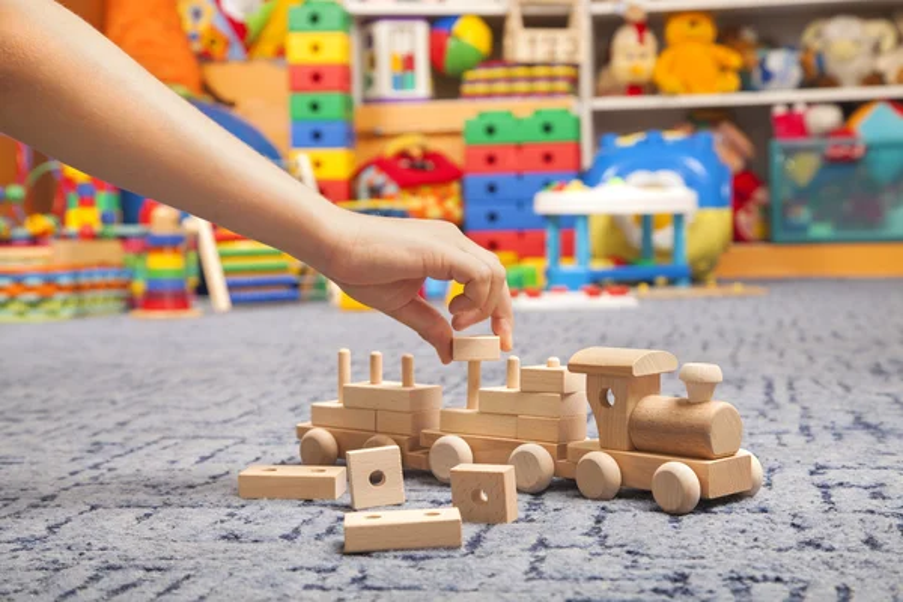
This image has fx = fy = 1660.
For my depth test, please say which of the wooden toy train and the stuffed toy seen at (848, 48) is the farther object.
stuffed toy
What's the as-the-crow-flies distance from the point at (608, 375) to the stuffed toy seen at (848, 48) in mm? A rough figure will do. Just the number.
2794
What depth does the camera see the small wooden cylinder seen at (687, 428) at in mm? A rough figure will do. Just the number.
1056
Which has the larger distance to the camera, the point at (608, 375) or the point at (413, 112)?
point at (413, 112)
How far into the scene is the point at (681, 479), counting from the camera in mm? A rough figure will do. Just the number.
1028
